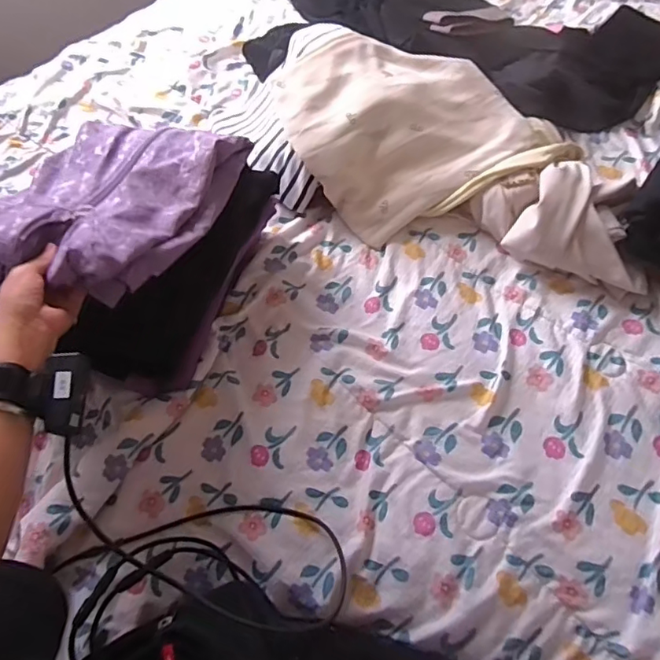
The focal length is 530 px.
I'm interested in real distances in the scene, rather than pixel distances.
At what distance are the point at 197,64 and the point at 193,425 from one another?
70.1 centimetres

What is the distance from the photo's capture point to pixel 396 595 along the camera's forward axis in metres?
0.578

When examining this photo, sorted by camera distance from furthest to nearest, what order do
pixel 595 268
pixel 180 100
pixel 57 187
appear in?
pixel 180 100, pixel 595 268, pixel 57 187

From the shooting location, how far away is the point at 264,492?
620mm

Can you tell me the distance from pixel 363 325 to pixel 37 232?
0.411 meters

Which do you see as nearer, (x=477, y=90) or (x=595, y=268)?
(x=595, y=268)

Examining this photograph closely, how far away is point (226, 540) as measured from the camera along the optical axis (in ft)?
1.963

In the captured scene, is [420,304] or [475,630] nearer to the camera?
[475,630]

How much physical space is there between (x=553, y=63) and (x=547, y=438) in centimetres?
65.4

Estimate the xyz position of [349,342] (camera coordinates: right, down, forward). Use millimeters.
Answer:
(25, 16, 707)

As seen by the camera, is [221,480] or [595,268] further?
[595,268]

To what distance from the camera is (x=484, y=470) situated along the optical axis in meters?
0.625

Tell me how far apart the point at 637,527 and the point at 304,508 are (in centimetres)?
35.5

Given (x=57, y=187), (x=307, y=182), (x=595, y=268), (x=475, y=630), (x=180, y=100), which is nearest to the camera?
(x=475, y=630)

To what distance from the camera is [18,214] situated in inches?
22.50

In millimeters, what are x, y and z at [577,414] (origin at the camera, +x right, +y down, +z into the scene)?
(288, 99, 644)

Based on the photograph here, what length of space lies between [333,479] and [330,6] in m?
0.914

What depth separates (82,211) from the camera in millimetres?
597

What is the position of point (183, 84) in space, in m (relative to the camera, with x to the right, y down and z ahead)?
(-0.272, -0.456, 0.957)

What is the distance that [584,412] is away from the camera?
2.109 feet

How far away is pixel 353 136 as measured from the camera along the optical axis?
0.750 m

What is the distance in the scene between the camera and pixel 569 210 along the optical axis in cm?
69.2

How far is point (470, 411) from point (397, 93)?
0.464m
